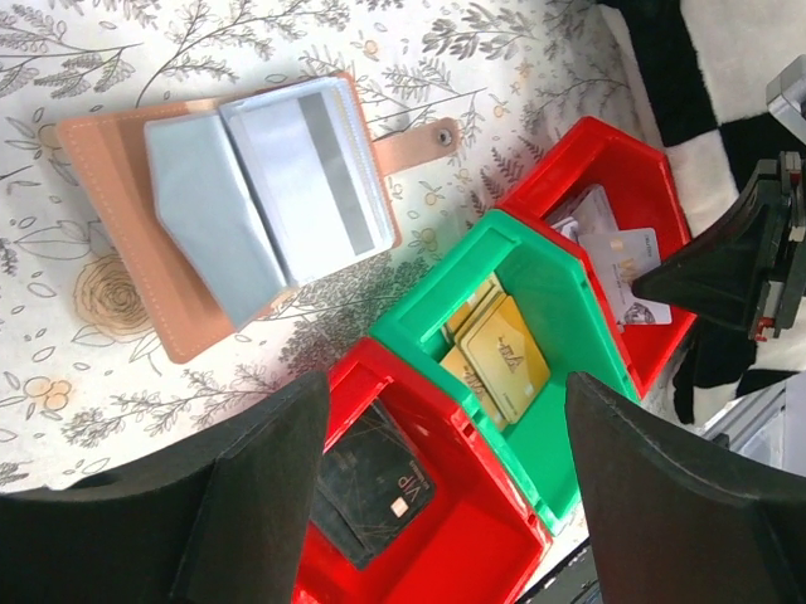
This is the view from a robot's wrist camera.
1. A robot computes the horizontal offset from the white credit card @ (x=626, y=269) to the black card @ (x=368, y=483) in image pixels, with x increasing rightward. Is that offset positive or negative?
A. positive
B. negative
B. negative
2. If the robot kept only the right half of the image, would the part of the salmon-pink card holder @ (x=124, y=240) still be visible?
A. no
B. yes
A. no
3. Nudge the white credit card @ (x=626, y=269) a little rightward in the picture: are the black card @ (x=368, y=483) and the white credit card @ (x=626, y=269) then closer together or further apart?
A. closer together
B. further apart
B. further apart
